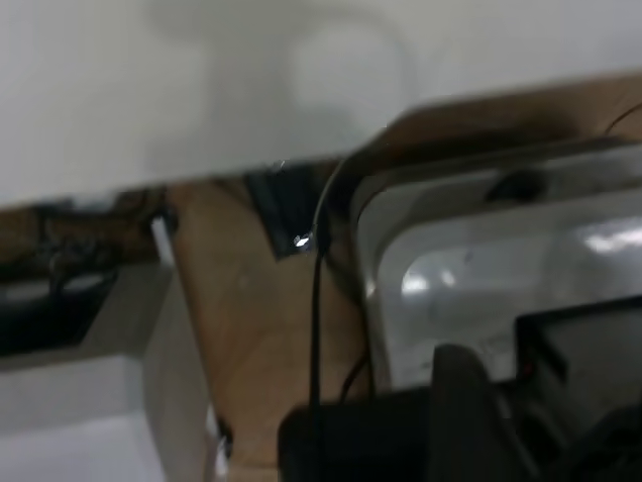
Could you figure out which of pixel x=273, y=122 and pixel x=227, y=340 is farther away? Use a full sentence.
Of pixel x=273, y=122 and pixel x=227, y=340, the one with the larger depth is pixel x=227, y=340.
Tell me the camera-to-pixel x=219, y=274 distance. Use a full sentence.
Pixel x=219, y=274 sits 53.5 cm from the camera.
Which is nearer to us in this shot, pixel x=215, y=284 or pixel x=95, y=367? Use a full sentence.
Looking at pixel x=215, y=284 and pixel x=95, y=367, the camera sits closer to pixel x=95, y=367.
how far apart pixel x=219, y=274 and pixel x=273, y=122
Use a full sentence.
The estimated distance from pixel x=273, y=122 to pixel x=219, y=274 is 18.3 cm.
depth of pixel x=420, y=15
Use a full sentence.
In camera coordinates, pixel x=420, y=15 has a depth of 37.9 cm.
